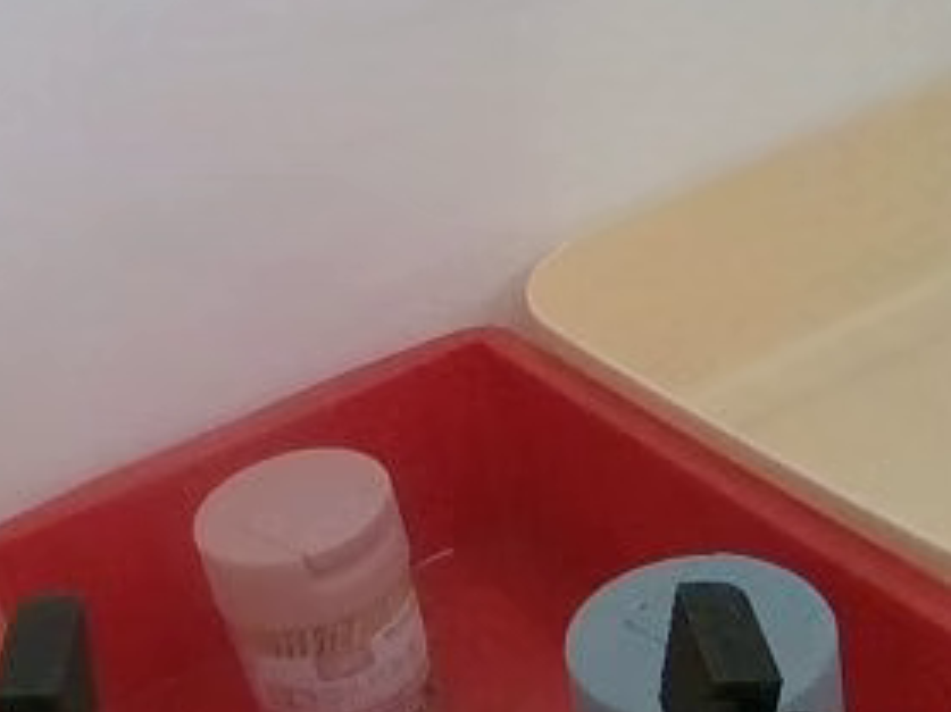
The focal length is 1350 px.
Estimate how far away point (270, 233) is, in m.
0.40
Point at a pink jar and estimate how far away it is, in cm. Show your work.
Location: (322, 618)
Edge pixels: (238, 649), (416, 602)
Span in pixels = √((416 − 238)² + (649 − 602)²) = 184 px
True span ≈ 4.6 cm
Distance from the camera = focal length × true span ÷ span in pixels = 1350 × 4.6 ÷ 184 = 33.7 cm
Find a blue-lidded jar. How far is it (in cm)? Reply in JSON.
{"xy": [618, 666], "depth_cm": 25.6}
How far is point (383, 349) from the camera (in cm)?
43.6
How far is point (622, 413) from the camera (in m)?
0.36
